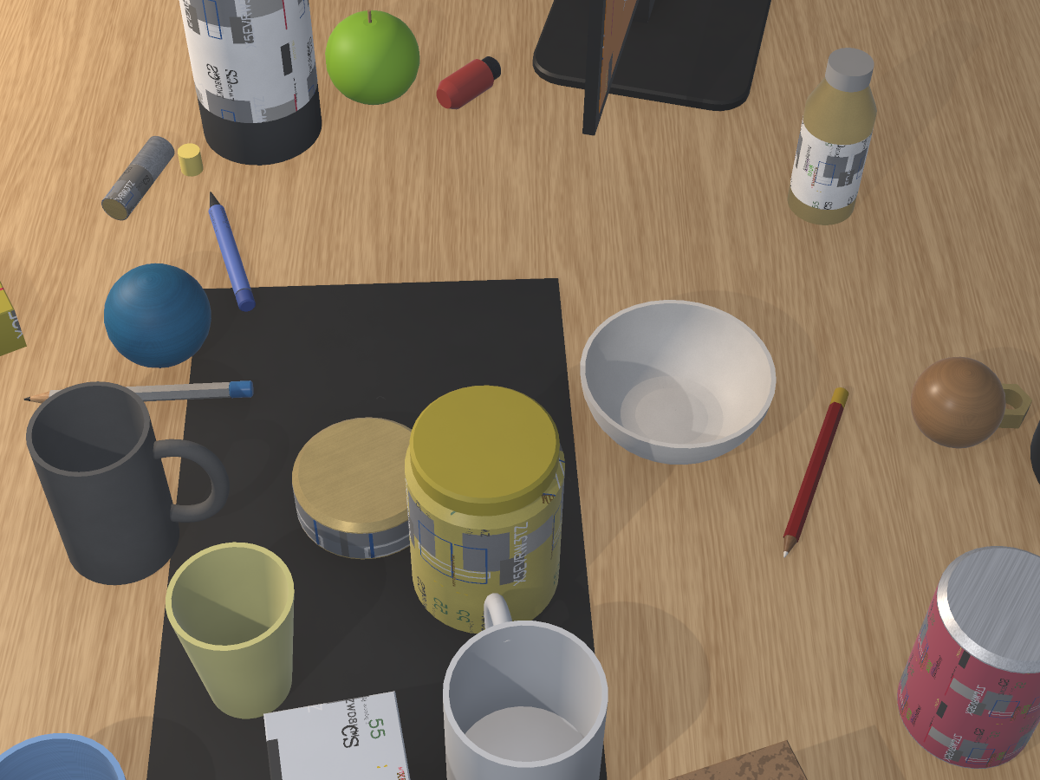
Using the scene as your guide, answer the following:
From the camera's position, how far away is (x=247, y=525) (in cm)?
93.1

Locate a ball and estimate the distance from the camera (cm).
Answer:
(157, 315), 96.2 cm

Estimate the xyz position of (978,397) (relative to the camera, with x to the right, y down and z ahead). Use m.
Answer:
(0.276, 0.004, 0.939)

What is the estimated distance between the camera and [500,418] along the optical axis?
822 millimetres

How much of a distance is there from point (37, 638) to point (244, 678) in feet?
0.50

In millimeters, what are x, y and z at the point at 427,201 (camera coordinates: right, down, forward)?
(-66, -135, 1118)

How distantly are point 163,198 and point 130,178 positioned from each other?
2.9 centimetres

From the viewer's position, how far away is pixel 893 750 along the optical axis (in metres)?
0.84

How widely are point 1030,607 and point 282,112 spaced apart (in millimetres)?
620

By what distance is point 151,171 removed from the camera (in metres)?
1.11

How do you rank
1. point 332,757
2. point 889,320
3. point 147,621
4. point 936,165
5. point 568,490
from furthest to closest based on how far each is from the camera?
point 936,165, point 889,320, point 568,490, point 147,621, point 332,757

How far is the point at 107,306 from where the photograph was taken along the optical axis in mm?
975

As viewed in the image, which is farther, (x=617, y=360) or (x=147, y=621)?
(x=617, y=360)

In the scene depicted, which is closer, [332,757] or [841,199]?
[332,757]

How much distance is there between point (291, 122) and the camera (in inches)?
44.19

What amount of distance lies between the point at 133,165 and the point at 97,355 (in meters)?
0.16

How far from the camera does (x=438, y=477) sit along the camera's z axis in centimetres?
79.6

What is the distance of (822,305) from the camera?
1.06 metres

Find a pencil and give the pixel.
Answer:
[815,470]
